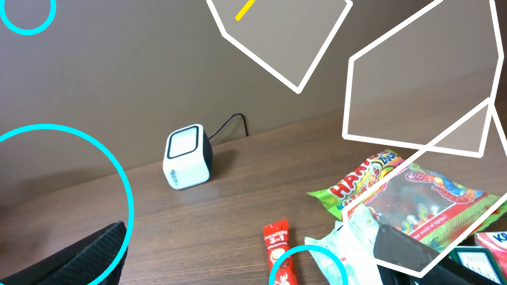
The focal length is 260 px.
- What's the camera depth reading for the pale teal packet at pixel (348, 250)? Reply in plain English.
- Depth: 9.7 inches.
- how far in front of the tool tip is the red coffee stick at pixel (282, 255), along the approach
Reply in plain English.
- Around 5.3 inches forward.
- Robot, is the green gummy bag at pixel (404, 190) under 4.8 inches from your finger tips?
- no
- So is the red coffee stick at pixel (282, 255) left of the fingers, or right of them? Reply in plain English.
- Right, as far as I can tell.
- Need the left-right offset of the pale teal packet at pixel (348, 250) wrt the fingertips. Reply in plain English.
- For the pale teal packet at pixel (348, 250): 3.7 inches to the right.
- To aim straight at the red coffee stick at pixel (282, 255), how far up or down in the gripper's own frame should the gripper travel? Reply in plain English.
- It's 6.3 inches down.
